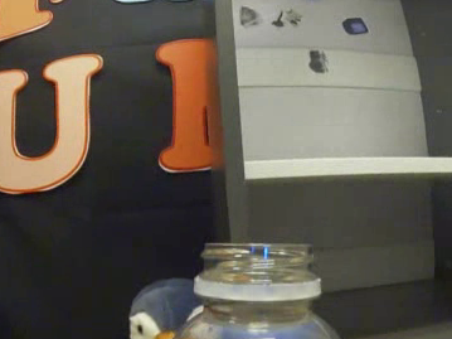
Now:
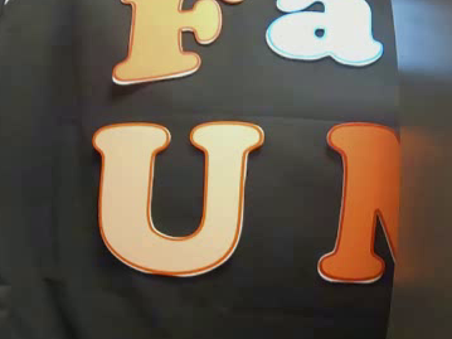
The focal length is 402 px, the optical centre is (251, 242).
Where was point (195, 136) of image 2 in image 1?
[47, 72]
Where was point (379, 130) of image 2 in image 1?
[199, 43]
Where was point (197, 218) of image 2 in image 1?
[52, 138]
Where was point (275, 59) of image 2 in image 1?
[115, 5]
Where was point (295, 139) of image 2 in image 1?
[131, 62]
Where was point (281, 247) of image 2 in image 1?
[126, 152]
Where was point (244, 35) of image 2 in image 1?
out of view
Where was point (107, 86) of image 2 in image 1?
out of view
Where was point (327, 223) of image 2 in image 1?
[163, 125]
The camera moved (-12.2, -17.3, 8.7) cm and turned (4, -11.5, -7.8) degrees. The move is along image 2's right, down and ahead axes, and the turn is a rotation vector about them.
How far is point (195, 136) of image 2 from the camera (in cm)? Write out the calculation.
In image 1: (47, 72)
Lens distortion: too large to triangulate
Depth by eye ~ 70.2 cm
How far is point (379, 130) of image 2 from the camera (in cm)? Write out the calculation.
In image 1: (199, 43)
Lens distortion: too large to triangulate
Depth by eye ~ 66.4 cm
